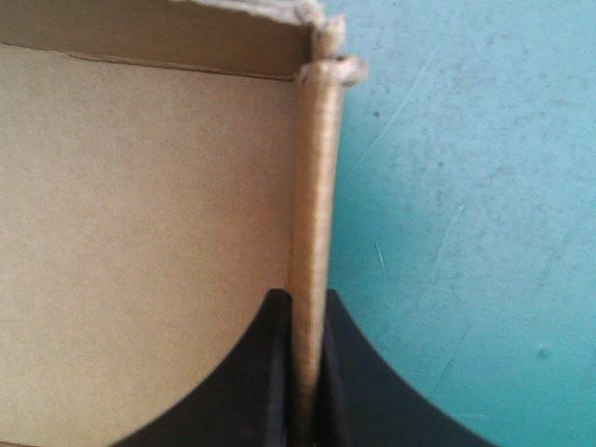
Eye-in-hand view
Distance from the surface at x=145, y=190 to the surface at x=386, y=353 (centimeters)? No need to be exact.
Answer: 12
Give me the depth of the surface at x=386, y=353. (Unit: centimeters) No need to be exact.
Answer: 19
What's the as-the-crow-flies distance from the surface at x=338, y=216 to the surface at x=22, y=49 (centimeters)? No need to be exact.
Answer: 14
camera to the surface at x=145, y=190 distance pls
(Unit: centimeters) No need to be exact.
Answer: 18
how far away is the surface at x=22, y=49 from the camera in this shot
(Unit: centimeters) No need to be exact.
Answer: 17
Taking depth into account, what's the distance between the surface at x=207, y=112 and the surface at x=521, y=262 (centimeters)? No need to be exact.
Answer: 13
